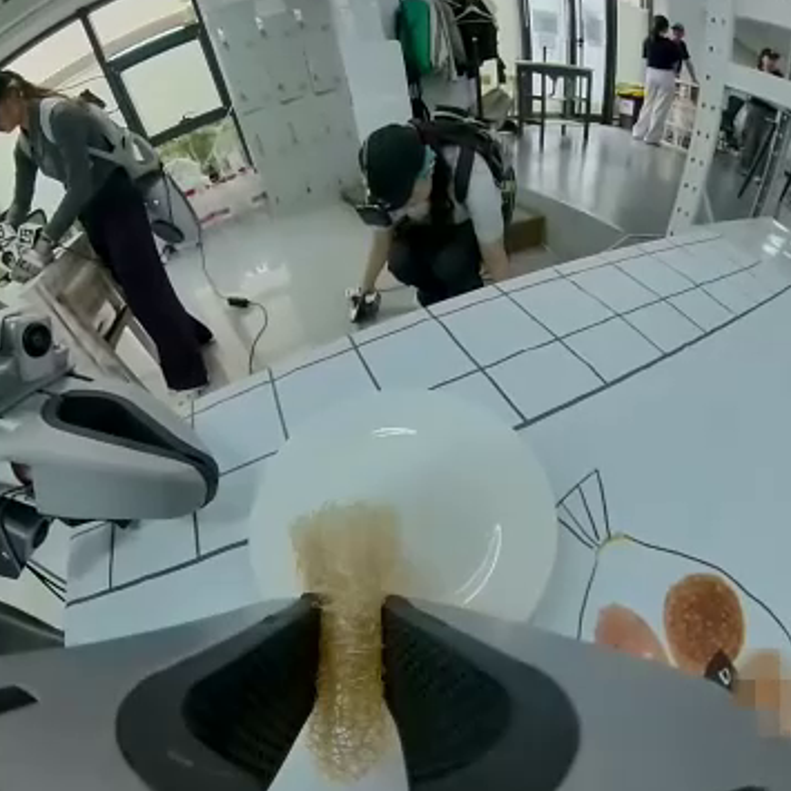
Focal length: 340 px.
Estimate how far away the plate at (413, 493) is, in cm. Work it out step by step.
Real span: about 15.4 cm
Opposite edges: (258, 485), (556, 513)
Apparent span = sqrt((556 - 258)^2 + (513 - 485)^2) = 299 px
Depth = focal length * real span / apparent span = 340 * 15.4 / 299 = 17.5 cm
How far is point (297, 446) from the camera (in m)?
0.197
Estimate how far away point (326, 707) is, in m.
0.096
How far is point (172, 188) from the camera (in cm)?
119.4
